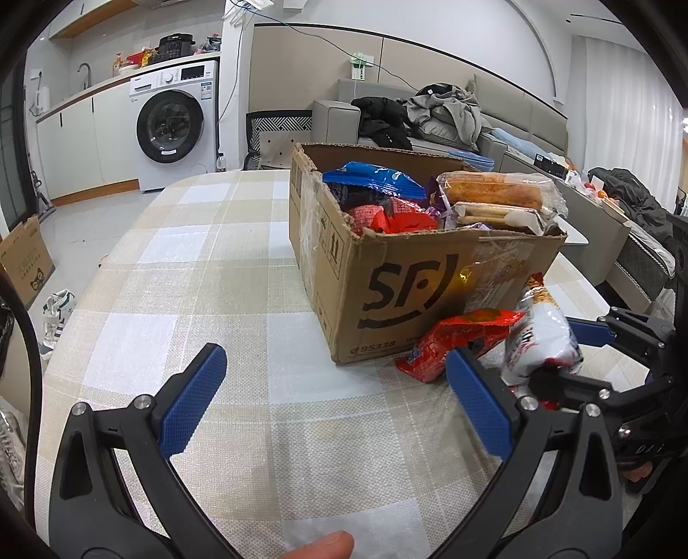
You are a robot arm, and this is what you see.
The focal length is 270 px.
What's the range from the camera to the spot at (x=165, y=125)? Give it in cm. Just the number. 173.4
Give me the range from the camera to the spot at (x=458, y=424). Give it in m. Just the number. 0.183
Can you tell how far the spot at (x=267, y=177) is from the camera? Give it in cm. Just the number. 59.4
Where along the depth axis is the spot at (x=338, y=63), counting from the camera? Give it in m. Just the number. 2.335
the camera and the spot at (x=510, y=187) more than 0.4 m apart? no
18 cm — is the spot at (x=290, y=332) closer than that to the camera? no
